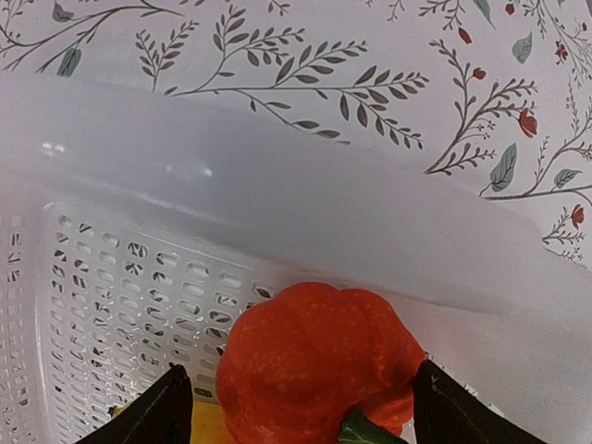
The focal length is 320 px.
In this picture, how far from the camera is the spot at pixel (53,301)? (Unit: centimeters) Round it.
The camera is 14 centimeters from the spot at pixel (53,301).

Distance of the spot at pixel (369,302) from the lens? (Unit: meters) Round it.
The spot at pixel (369,302) sits about 0.11 meters away.

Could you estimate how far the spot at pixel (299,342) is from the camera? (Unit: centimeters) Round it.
The camera is 10 centimeters from the spot at pixel (299,342).

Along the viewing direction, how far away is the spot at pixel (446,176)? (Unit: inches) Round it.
6 inches, roughly.

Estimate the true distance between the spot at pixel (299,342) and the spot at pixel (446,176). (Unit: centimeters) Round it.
Just about 11 centimeters.

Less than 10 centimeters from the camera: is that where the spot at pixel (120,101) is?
No.

